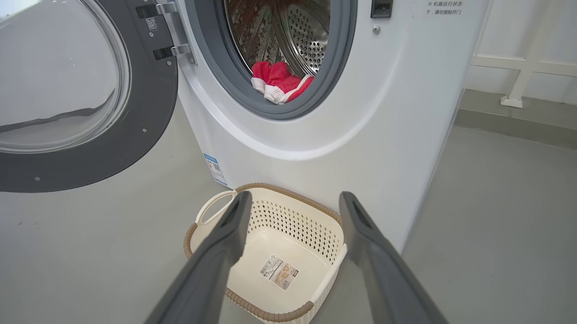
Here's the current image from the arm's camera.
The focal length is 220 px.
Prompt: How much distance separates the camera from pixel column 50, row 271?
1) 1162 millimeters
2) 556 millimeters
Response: 2)

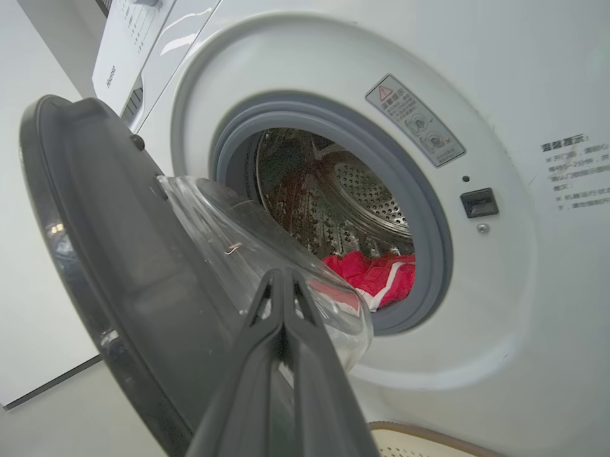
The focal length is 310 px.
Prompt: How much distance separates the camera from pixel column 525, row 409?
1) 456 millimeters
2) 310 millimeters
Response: 2)

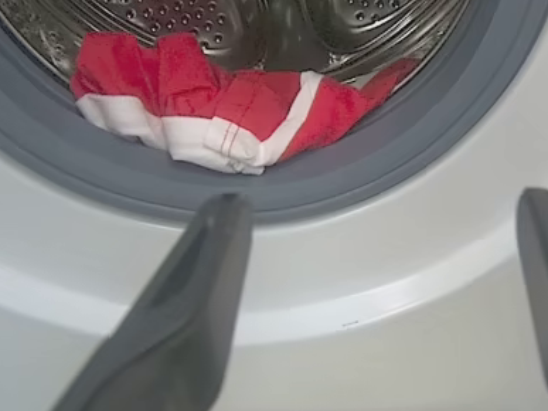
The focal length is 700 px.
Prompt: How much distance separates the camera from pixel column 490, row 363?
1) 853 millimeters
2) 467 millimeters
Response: 2)

